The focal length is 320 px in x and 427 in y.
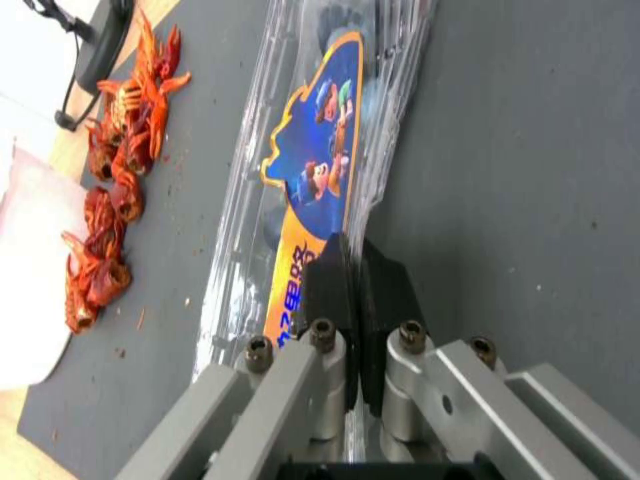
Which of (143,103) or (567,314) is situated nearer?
(567,314)

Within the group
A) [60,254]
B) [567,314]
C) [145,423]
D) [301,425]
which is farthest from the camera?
[60,254]

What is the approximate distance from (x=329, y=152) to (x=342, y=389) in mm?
88

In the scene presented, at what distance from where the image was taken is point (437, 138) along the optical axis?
14.4 cm

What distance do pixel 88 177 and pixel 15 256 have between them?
16.4 centimetres

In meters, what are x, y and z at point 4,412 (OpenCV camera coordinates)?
(-0.436, 0.176, 0.441)

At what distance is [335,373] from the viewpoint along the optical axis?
3.41 inches

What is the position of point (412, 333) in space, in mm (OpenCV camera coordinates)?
(25, 19, 88)

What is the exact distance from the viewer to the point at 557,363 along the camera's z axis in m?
0.102

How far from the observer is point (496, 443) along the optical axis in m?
0.062

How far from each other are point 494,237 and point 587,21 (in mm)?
68

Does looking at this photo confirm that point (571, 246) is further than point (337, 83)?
No

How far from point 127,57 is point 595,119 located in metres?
0.561

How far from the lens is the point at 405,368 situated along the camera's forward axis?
0.084m

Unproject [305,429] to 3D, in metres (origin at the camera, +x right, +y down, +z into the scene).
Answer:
(-0.004, 0.034, 0.077)

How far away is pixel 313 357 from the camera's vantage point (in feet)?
0.260

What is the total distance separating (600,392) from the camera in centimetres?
9.4

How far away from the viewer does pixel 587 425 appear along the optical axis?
63 mm

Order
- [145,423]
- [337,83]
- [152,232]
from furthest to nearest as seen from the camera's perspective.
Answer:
[152,232], [145,423], [337,83]

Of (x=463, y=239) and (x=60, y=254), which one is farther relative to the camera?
(x=60, y=254)

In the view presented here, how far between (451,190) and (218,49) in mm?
250

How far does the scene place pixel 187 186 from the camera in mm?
273

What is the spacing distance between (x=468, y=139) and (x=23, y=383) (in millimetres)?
459
